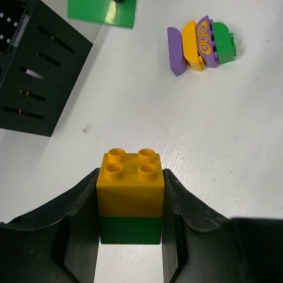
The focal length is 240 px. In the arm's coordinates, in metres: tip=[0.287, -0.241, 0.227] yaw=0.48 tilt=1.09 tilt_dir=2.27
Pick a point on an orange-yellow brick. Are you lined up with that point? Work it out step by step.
Orange-yellow brick: pixel (131, 174)
Going straight down, the gripper lands at: (193, 181)
Gap right in the image ≈ 0.014 m, after correcting for the viewing angle (in raw pixels, the point is left of the landing spot)
Gap up in the image ≈ -0.001 m
Image right, in the arm's axes = (cos(yaw), sin(yaw)) = (cos(0.48), sin(0.48)) = (0.887, 0.462)
Image up, in the arm's axes = (-sin(yaw), cos(yaw)) = (-0.462, 0.887)
Move = gap right × image right + gap up × image up = 0.014 × (0.887, 0.462) + (-0.001) × (-0.462, 0.887) = (0.013, 0.006) m
Target = tip + move = (0.287, -0.241) + (0.013, 0.006) = (0.300, -0.235) m
Distance to move = √(0.013² + 0.006²) = 0.014 m
Lined up (within 0.02 m)? 0.014 < 0.02, so yes
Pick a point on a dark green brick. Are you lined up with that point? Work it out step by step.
Dark green brick: pixel (130, 230)
Going straight down, the gripper lands at: (193, 181)
Gap right in the image ≈ 0.010 m, after correcting for the viewing angle (in raw pixels, the point is left of the landing spot)
Gap up in the image ≈ -0.029 m
Image right, in the arm's axes = (cos(yaw), sin(yaw)) = (cos(0.48), sin(0.48)) = (0.887, 0.462)
Image up, in the arm's axes = (-sin(yaw), cos(yaw)) = (-0.462, 0.887)
Move = gap right × image right + gap up × image up = 0.010 × (0.887, 0.462) + (-0.029) × (-0.462, 0.887) = (0.022, -0.021) m
Target = tip + move = (0.287, -0.241) + (0.022, -0.021) = (0.309, -0.262) m
Distance to move = √(0.022² + (-0.021)²) = 0.030 m
Lined up (within 0.02 m)? 0.030 ≥ 0.02, so no
